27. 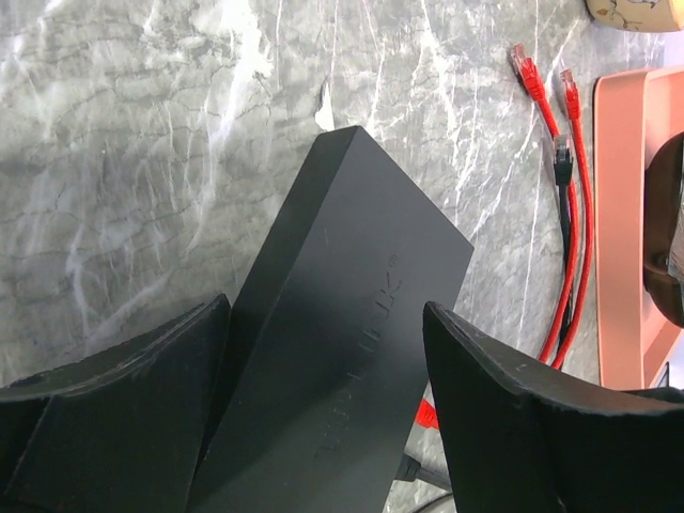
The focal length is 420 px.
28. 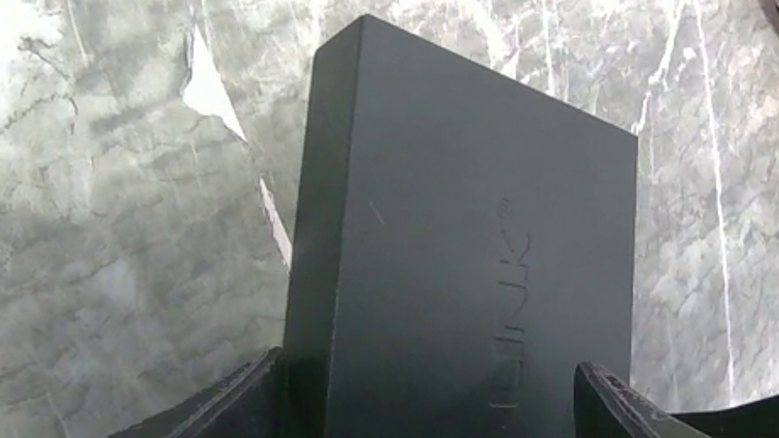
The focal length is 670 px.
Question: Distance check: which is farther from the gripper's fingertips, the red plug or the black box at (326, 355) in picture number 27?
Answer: red plug

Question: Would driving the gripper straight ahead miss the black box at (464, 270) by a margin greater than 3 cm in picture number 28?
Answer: no

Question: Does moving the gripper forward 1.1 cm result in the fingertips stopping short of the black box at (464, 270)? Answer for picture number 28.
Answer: yes

